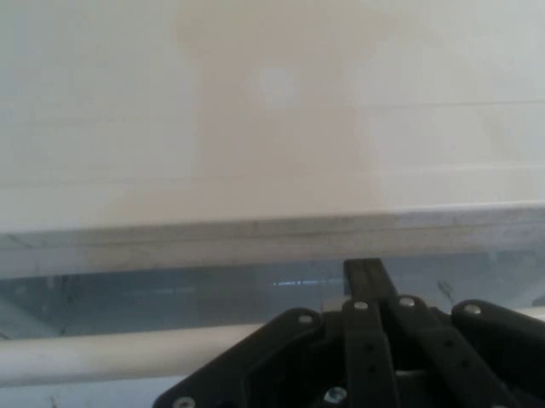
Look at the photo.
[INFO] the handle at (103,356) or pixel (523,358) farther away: The handle at (103,356).
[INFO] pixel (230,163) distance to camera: 22 cm.
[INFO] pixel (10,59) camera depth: 24 cm.
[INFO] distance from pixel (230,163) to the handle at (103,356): 9 cm.
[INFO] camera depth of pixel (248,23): 25 cm.
